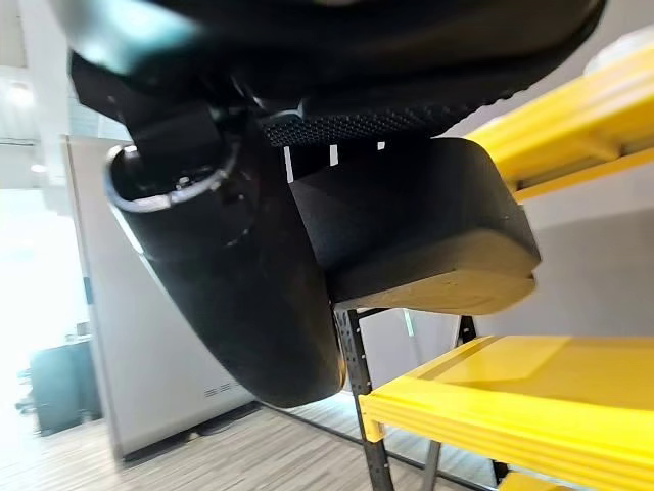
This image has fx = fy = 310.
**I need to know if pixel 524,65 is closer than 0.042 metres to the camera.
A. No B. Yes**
A.

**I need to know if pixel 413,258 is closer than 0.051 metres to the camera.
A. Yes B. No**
B.

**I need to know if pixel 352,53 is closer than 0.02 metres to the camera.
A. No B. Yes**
A.

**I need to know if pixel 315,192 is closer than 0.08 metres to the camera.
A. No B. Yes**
A.

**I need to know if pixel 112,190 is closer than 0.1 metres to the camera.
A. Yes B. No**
A.

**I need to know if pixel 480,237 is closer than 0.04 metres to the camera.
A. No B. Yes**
A.

